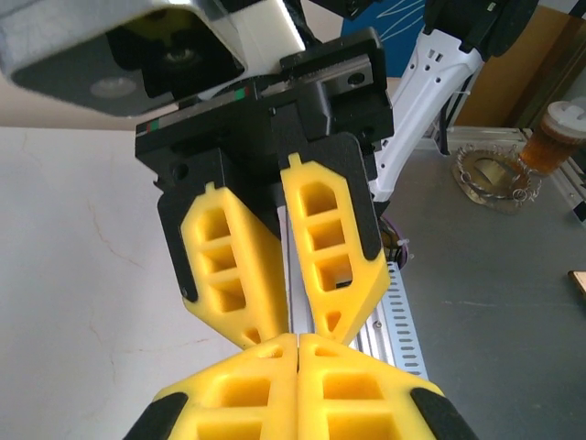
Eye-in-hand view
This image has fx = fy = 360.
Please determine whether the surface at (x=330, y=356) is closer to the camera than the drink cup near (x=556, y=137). Yes.
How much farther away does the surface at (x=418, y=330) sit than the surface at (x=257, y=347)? About 0.422 m.
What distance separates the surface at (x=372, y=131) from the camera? About 0.144 m.
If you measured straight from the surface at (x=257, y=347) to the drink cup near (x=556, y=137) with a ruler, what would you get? About 0.798 m.
